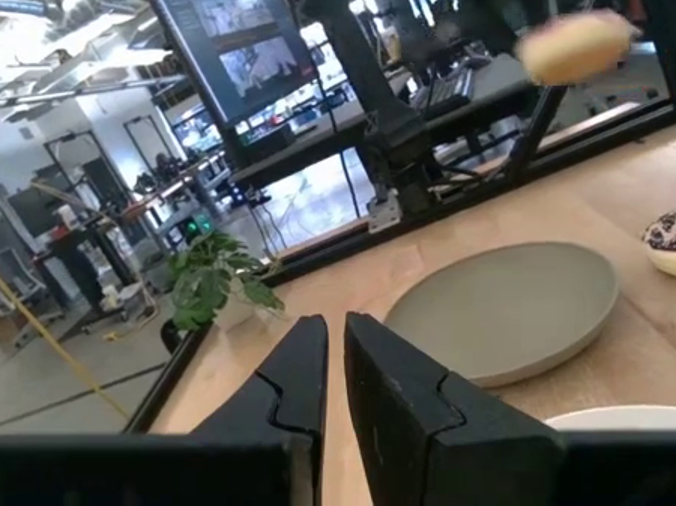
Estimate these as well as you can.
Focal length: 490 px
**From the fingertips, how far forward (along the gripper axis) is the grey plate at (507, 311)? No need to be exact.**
Still 28 centimeters.

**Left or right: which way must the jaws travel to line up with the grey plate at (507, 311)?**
Right, as far as I can tell.

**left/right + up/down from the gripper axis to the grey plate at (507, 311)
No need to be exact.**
Shift 18 centimeters to the right and 15 centimeters down.

